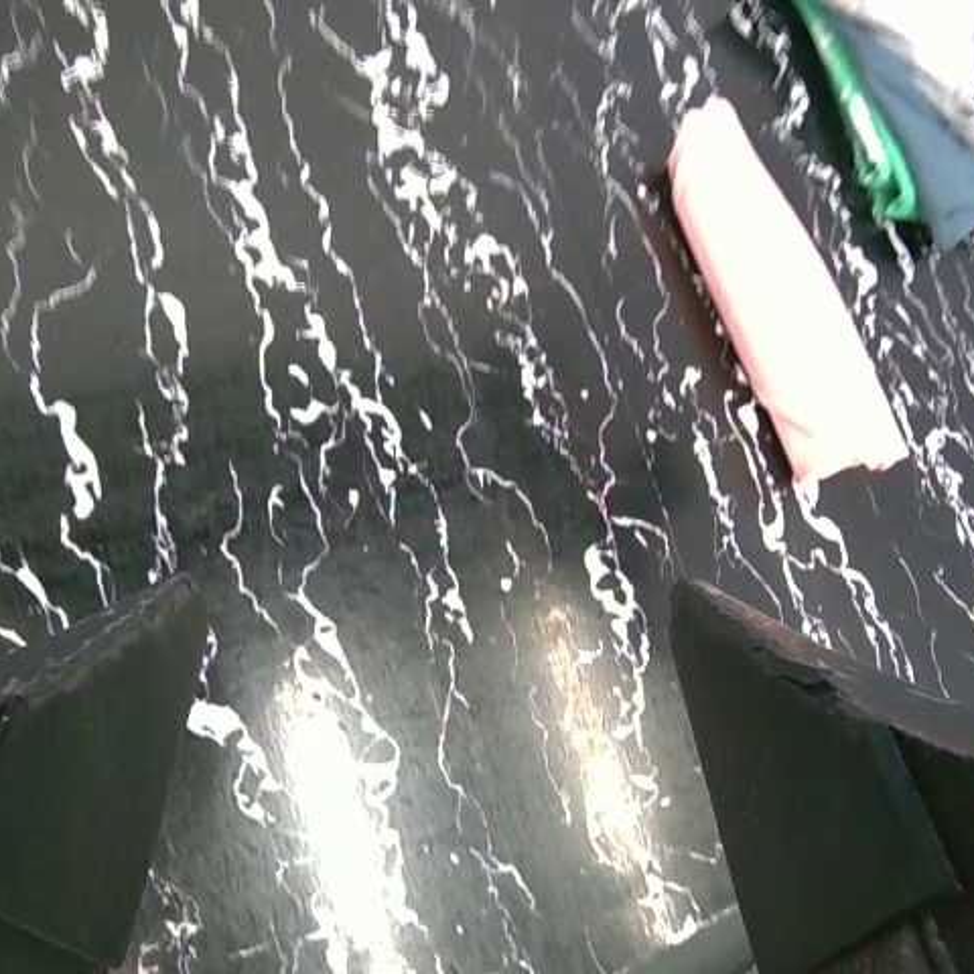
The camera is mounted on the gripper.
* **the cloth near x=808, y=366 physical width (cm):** 7.1
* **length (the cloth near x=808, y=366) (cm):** 25.1
